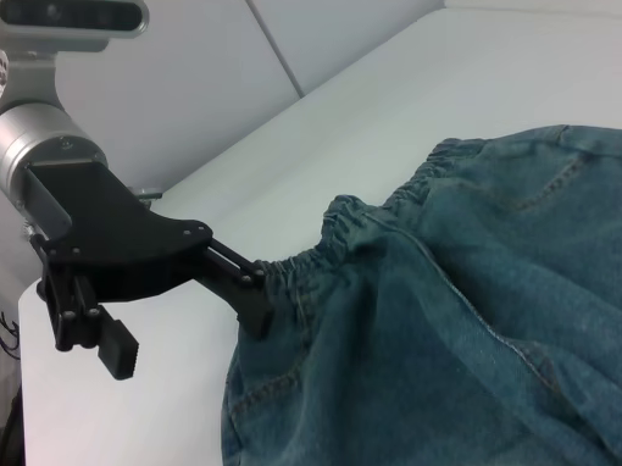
1. How far off is the waist seen at column 372, row 229 from whoever took this picture?
Roughly 491 mm.
2. Would you say the spot at pixel column 527, row 125 or the spot at pixel column 337, row 109 is farther from the camera?
Farther: the spot at pixel column 337, row 109
3. The spot at pixel column 314, row 89: how much farther than the spot at pixel column 329, row 399?
The spot at pixel column 314, row 89 sits 477 mm further back.
